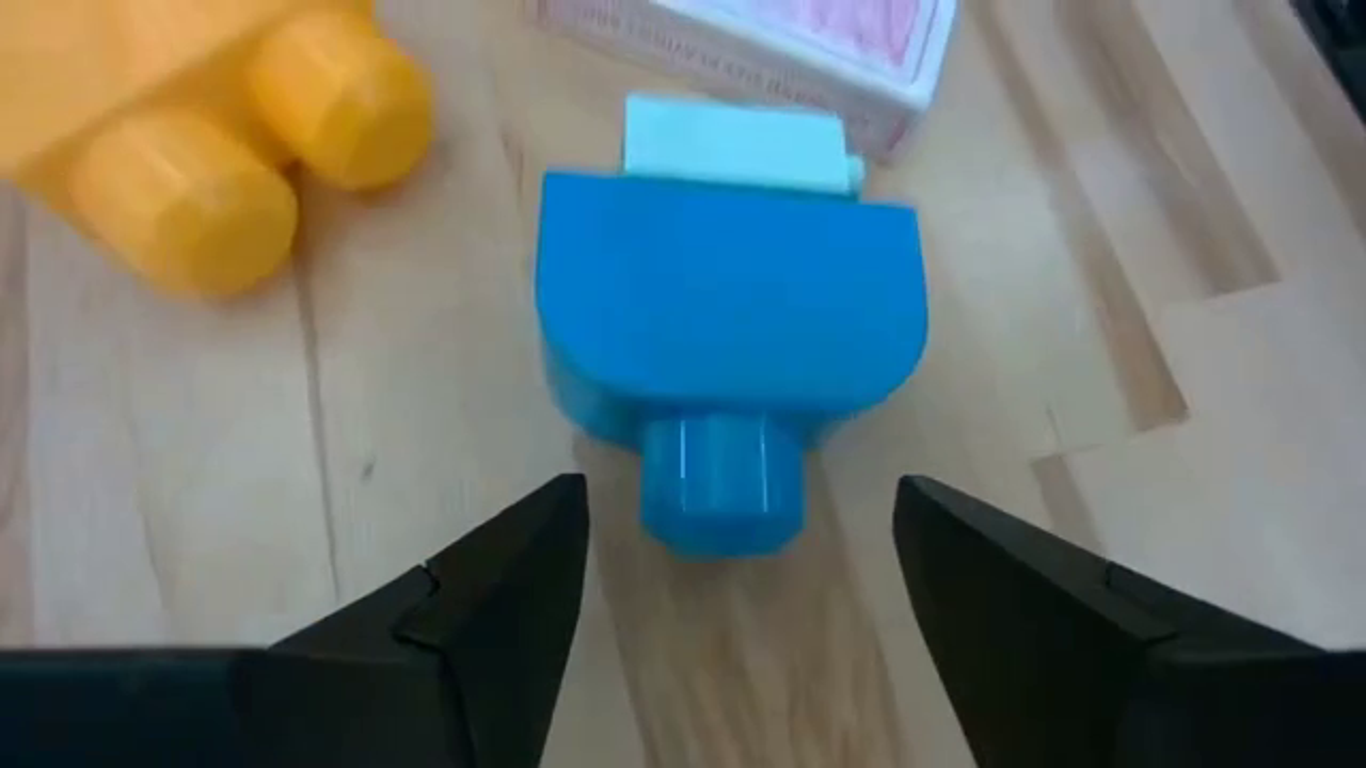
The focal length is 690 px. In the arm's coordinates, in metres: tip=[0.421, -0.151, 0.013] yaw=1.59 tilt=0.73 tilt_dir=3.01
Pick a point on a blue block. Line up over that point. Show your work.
Blue block: pixel (726, 321)
Where the gripper would land: (751, 510)
Offset right in the picture: about -0.005 m
Offset up in the picture: about 0.026 m
Picture right, in the arm's axes = (cos(yaw), sin(yaw)) = (cos(1.59), sin(1.59)) = (-0.019, 1.000)
Picture up, in the arm's axes = (-sin(yaw), cos(yaw)) = (-1.000, -0.019)
Move = offset right * picture right + offset up * picture up = -0.005 * (-0.019, 1.000) + 0.026 * (-1.000, -0.019) = (-0.026, -0.005) m
Target = tip + move = (0.421, -0.151) + (-0.026, -0.005) = (0.395, -0.156) m
Length of the move = sqrt((-0.026)^2 + (-0.005)^2) = 0.026 m
Lined up before moving (within 0.02 m)? 0.026 >= 0.02, so no
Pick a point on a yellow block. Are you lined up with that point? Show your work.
Yellow block: pixel (203, 129)
Where the gripper would land: (751, 510)
Offset right in the picture: about -0.089 m
Offset up in the picture: about 0.056 m
Picture right, in the arm's axes = (cos(yaw), sin(yaw)) = (cos(1.59), sin(1.59)) = (-0.019, 1.000)
Picture up, in the arm's axes = (-sin(yaw), cos(yaw)) = (-1.000, -0.019)
Move = offset right * picture right + offset up * picture up = -0.089 * (-0.019, 1.000) + 0.056 * (-1.000, -0.019) = (-0.054, -0.090) m
Target = tip + move = (0.421, -0.151) + (-0.054, -0.090) = (0.367, -0.241) m
Length of the move = sqrt((-0.054)^2 + (-0.090)^2) = 0.105 m
Lined up (within 0.02 m)? 0.105 >= 0.02, so no
